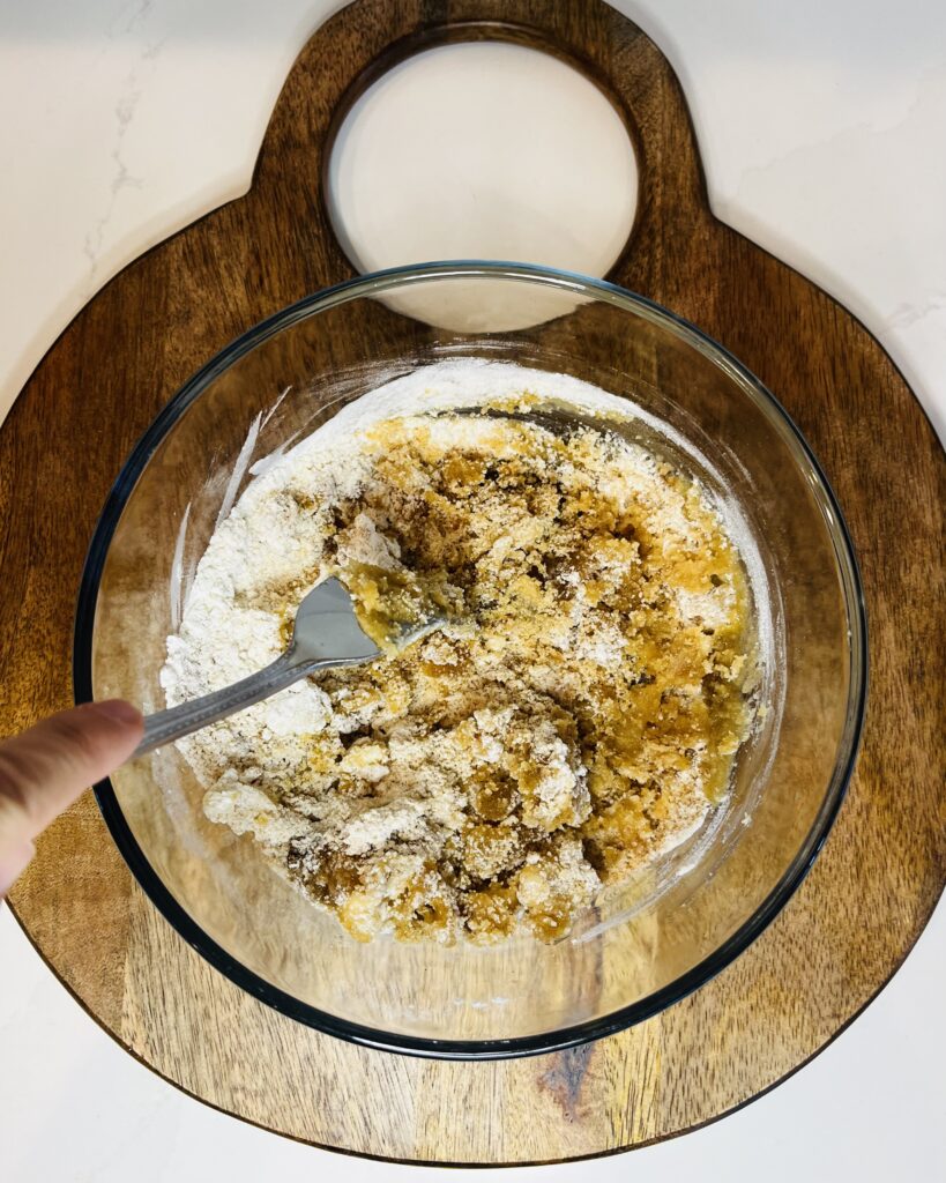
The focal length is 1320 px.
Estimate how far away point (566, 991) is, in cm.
42.8
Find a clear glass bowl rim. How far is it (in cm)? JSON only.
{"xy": [788, 875], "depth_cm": 41.5}
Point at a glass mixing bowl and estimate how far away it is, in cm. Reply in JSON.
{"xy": [648, 907], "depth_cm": 43.6}
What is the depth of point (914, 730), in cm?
43.5
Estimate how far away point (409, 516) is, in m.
0.44
